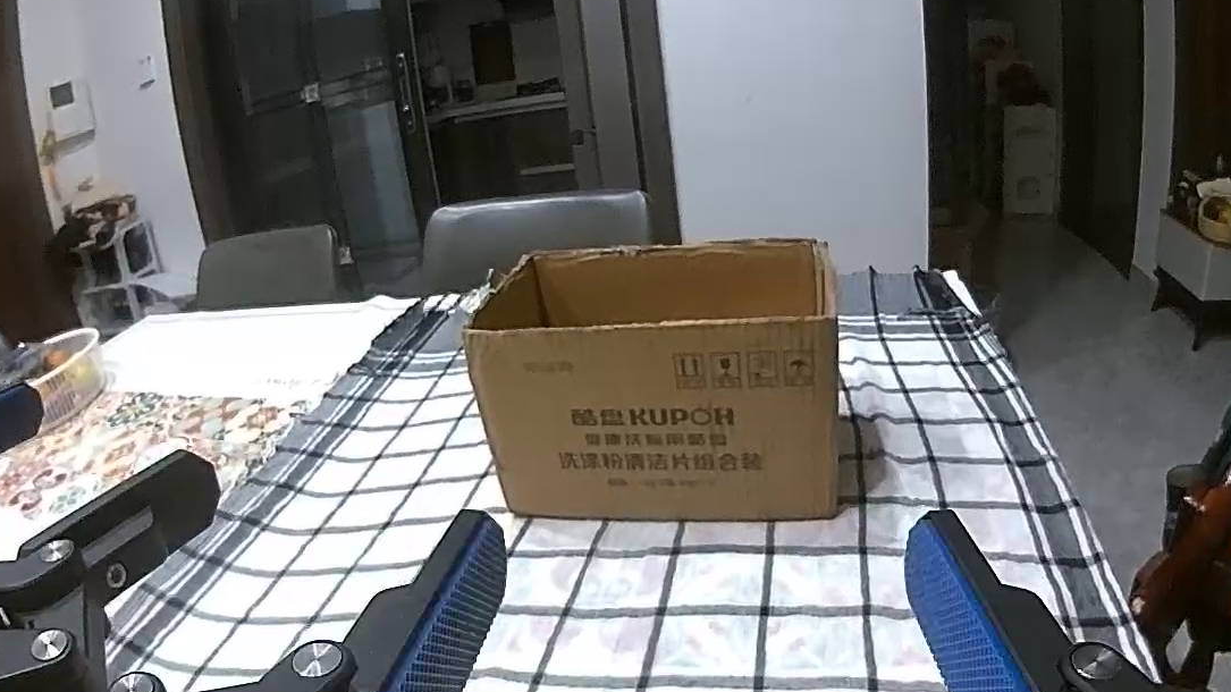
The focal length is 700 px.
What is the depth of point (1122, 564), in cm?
123.1
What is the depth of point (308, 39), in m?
1.662
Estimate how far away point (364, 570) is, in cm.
43.6
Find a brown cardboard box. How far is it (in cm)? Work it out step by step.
Pixel: (641, 385)
Opposite edges: (474, 386), (837, 378)
Apparent size = sqrt((837 - 474)^2 + (386 - 378)^2) = 363 px
Physical size ≈ 22.8 cm
Depth = focal length * physical size / apparent size = 700 * 22.8 / 363 = 44.0 cm
